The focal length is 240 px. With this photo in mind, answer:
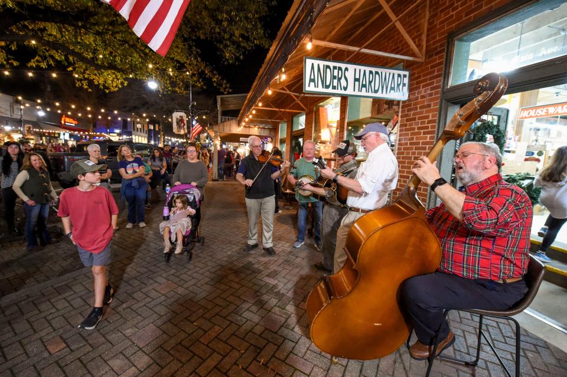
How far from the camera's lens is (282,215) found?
24.6ft

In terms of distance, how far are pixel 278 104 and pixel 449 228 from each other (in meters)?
10.5

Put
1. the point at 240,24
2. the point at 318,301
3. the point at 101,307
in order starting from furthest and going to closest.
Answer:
1. the point at 240,24
2. the point at 101,307
3. the point at 318,301

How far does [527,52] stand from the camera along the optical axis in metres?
3.06

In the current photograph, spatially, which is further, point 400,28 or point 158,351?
point 400,28

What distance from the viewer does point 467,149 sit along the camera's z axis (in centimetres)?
188

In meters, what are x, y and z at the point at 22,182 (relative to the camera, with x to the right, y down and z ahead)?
(-4.64, -0.10, 4.21)

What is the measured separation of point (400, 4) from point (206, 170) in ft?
16.8

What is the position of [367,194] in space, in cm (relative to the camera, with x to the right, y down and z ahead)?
(92, 7, 260)

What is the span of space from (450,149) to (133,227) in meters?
6.90

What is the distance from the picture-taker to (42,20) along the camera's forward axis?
5480mm

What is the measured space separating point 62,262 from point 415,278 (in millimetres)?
5228

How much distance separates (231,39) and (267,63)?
4.26 metres

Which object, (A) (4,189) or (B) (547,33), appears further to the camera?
(A) (4,189)

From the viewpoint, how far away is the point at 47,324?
2.59 metres

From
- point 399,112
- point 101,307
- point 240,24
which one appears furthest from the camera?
point 240,24

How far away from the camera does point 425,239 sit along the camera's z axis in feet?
5.72

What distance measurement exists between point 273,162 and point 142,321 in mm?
3042

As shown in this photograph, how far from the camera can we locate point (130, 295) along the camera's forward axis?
313cm

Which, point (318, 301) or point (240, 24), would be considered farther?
point (240, 24)

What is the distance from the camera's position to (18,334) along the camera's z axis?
8.04ft

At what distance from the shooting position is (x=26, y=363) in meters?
2.12

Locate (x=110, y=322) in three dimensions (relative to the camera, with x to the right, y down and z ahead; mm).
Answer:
(-1937, 1498, 2648)
